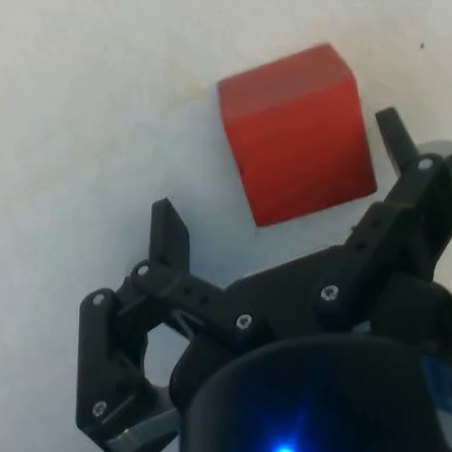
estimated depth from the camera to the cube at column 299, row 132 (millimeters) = 224
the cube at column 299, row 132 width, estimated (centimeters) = 4.8
